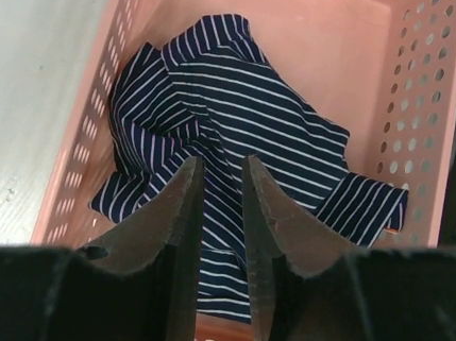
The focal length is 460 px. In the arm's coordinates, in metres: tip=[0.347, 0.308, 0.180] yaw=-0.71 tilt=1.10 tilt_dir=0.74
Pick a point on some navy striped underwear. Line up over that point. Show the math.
Navy striped underwear: pixel (204, 104)
Where the gripper would land: (166, 185)
Gap right in the picture ≈ 0.016 m
Gap up in the picture ≈ 0.047 m
Picture right, in the arm's axes = (cos(yaw), sin(yaw)) = (cos(-0.71), sin(-0.71)) = (0.758, -0.652)
Picture up, in the arm's axes = (-sin(yaw), cos(yaw)) = (0.652, 0.758)
Move = gap right × picture right + gap up × picture up = 0.016 × (0.758, -0.652) + 0.047 × (0.652, 0.758) = (0.043, 0.025) m
Goal = tip + move = (0.347, 0.308) + (0.043, 0.025) = (0.390, 0.333) m
Length of the move = √(0.043² + 0.025²) = 0.050 m
Lined up already (within 0.02 m)? 0.050 ≥ 0.02, so no
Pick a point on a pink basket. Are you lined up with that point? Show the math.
Pink basket: pixel (355, 9)
Where the gripper would land: (166, 185)
Gap right in the picture ≈ 0.143 m
Gap up in the picture ≈ 0.139 m
Picture right, in the arm's axes = (cos(yaw), sin(yaw)) = (cos(-0.71), sin(-0.71)) = (0.758, -0.652)
Picture up, in the arm's axes = (-sin(yaw), cos(yaw)) = (0.652, 0.758)
Move = gap right × picture right + gap up × picture up = 0.143 × (0.758, -0.652) + 0.139 × (0.652, 0.758) = (0.199, 0.012) m
Goal = tip + move = (0.347, 0.308) + (0.199, 0.012) = (0.546, 0.320) m
Length of the move = √(0.199² + 0.012²) = 0.199 m
Lined up (within 0.02 m)? 0.199 ≥ 0.02, so no
